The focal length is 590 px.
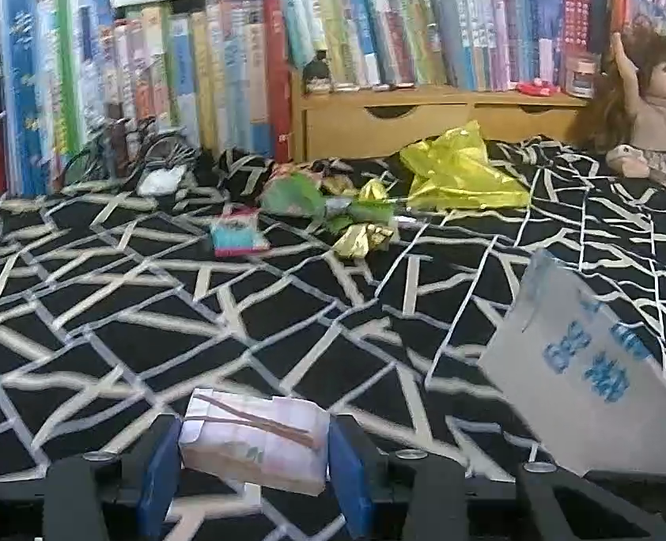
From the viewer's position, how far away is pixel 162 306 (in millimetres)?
462

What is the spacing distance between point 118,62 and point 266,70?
0.615 feet

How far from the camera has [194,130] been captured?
750mm

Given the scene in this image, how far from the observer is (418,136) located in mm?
795

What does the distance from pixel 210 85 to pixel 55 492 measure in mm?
708

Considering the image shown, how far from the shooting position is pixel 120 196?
0.621 m

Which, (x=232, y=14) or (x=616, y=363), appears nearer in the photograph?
(x=616, y=363)

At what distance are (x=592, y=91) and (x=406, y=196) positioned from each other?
40.5cm

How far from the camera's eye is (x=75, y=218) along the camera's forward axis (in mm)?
601

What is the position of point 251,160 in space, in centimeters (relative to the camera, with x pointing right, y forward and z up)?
(-9.2, 66.4, 12.6)

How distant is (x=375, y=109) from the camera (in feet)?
2.499

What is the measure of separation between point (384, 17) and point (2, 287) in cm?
60.9

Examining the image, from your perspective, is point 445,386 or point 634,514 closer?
point 634,514

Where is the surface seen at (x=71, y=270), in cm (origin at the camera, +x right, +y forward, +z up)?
(-24.3, 51.7, 0.1)

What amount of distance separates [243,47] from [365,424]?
0.531 meters

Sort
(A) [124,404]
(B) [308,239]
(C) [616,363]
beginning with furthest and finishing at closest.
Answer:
(B) [308,239] → (A) [124,404] → (C) [616,363]

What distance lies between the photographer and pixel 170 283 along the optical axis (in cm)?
49.4

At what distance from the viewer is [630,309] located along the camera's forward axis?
468mm

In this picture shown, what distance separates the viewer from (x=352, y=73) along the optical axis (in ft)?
2.619

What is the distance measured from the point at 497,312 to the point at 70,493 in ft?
1.392

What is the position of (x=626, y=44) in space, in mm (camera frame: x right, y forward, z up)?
(440, 753, 329)

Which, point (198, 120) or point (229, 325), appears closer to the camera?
point (229, 325)

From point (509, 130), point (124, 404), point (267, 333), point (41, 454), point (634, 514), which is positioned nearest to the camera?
point (634, 514)
